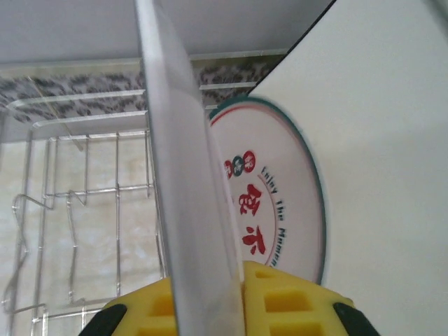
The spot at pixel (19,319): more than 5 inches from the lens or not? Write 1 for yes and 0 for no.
1
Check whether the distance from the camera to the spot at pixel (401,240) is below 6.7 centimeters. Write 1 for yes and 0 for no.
0
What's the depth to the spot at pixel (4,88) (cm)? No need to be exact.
About 23 centimeters
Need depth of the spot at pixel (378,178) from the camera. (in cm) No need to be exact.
About 13 centimeters
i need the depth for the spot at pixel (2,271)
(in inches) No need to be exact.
About 10 inches
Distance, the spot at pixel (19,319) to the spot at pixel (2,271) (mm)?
About 49 millimeters
